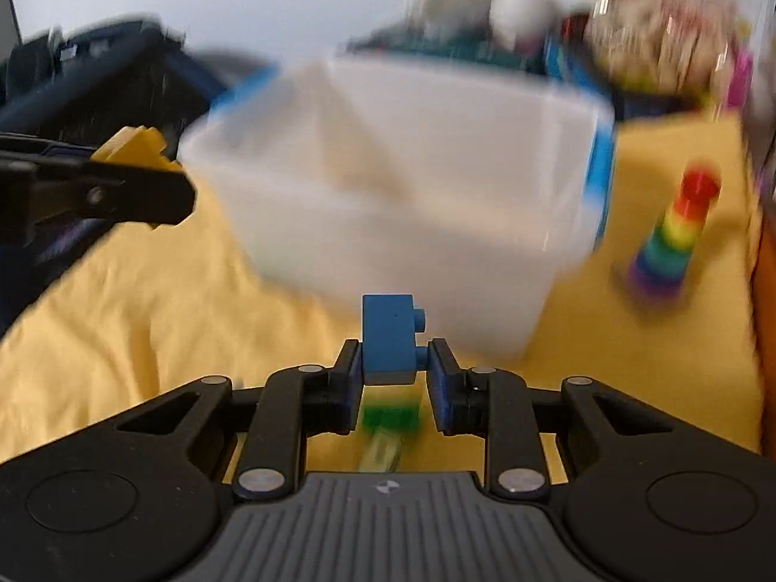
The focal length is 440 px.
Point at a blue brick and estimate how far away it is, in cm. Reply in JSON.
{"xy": [391, 339], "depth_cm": 13.2}
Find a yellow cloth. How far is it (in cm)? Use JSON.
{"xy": [133, 324], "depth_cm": 31.5}
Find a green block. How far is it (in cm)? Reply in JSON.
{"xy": [391, 419], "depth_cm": 25.0}
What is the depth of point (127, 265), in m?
0.371
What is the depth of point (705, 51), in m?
0.382
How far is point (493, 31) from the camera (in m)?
0.585
